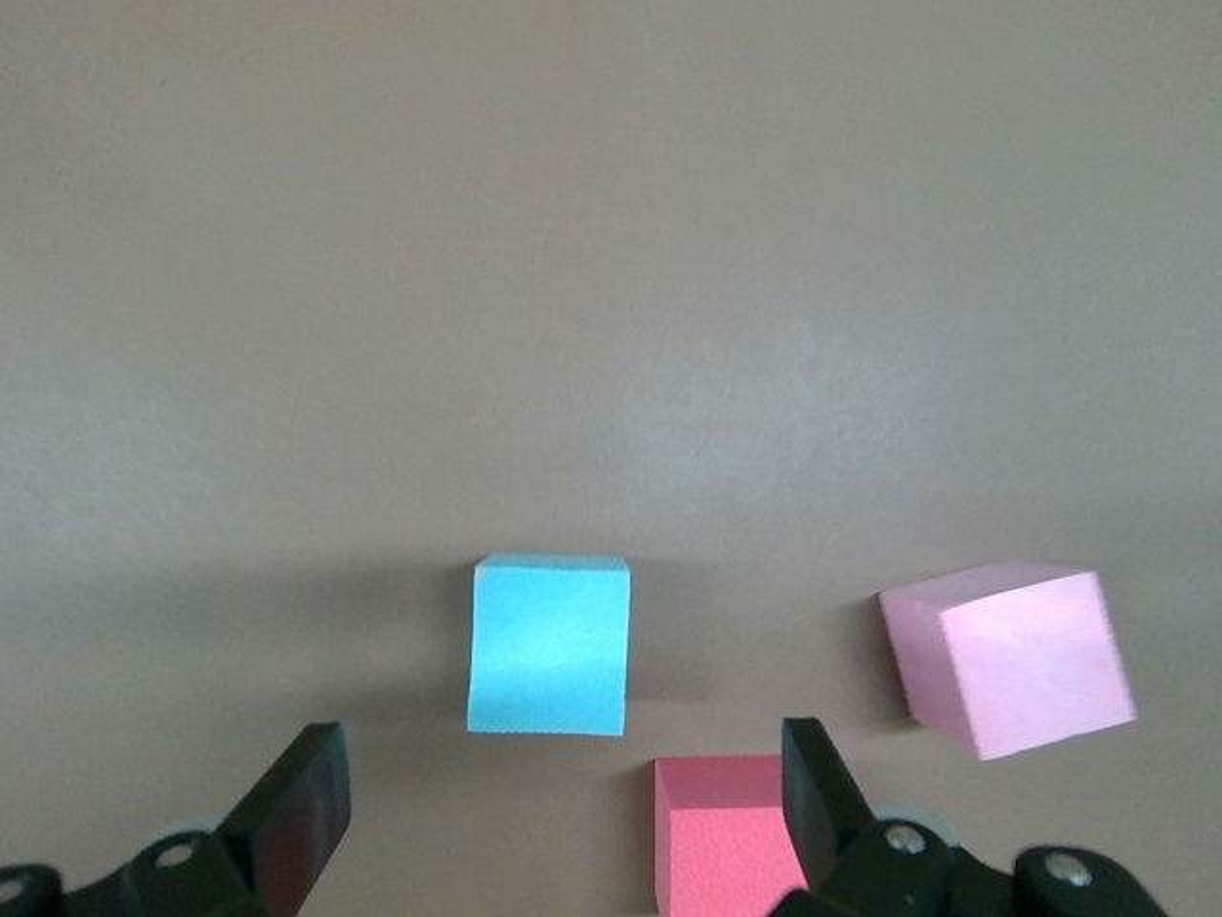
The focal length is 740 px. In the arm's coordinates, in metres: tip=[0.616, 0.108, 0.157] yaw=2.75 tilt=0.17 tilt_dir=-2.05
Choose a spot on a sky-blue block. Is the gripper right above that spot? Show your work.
Sky-blue block: pixel (548, 644)
Going straight down, the gripper lands at: (579, 640)
Gap right in the image: about -0.011 m
Gap up in the image: about -0.001 m
Image right, in the arm's axes = (cos(yaw), sin(yaw)) = (cos(2.75), sin(2.75)) = (-0.924, 0.382)
Image up, in the arm's axes = (-sin(yaw), cos(yaw)) = (-0.382, -0.924)
Move = gap right * image right + gap up * image up = -0.011 * (-0.924, 0.382) + (-0.001) * (-0.382, -0.924) = (0.011, -0.003) m
Goal = tip + move = (0.616, 0.108) + (0.011, -0.003) = (0.627, 0.105) m
Distance to move = sqrt(0.011^2 + (-0.003)^2) = 0.011 m
Lined up (within 0.02 m)? 0.011 < 0.02, so yes
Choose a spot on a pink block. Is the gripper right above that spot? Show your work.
Pink block: pixel (1007, 654)
Going straight down, the gripper lands at: (579, 640)
Gap right in the image: about 0.161 m
Gap up in the image: about -0.009 m
Image right, in the arm's axes = (cos(yaw), sin(yaw)) = (cos(2.75), sin(2.75)) = (-0.924, 0.382)
Image up, in the arm's axes = (-sin(yaw), cos(yaw)) = (-0.382, -0.924)
Move = gap right * image right + gap up * image up = 0.161 * (-0.924, 0.382) + (-0.009) * (-0.382, -0.924) = (-0.145, 0.070) m
Goal = tip + move = (0.616, 0.108) + (-0.145, 0.070) = (0.471, 0.178) m
Distance to move = sqrt((-0.145)^2 + 0.070^2) = 0.161 m
Lined up (within 0.02 m)? 0.161 >= 0.02, so no
